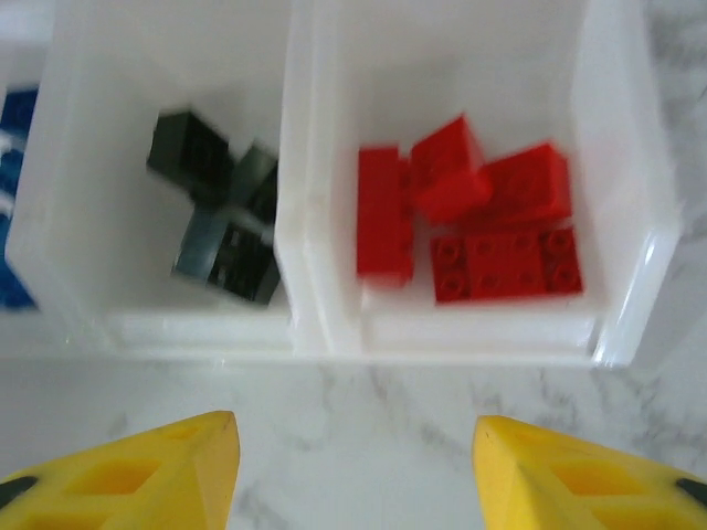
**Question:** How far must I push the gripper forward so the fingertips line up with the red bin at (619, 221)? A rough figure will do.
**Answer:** 68 millimeters

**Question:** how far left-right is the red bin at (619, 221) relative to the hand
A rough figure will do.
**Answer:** Right by 87 millimeters

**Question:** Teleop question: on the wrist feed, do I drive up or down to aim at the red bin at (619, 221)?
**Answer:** Up

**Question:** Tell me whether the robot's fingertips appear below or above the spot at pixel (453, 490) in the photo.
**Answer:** Above

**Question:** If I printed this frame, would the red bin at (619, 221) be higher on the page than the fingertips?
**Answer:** Yes

